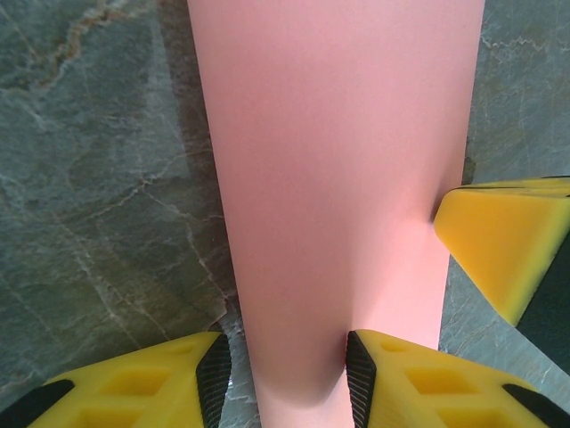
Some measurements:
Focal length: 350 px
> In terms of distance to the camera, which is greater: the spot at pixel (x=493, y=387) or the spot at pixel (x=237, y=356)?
spot at pixel (x=237, y=356)
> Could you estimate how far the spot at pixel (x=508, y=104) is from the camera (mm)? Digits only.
122
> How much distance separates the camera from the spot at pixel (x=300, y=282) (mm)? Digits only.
91
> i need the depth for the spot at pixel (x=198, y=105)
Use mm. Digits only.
70
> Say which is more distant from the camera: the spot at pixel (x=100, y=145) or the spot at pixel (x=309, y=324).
spot at pixel (x=309, y=324)
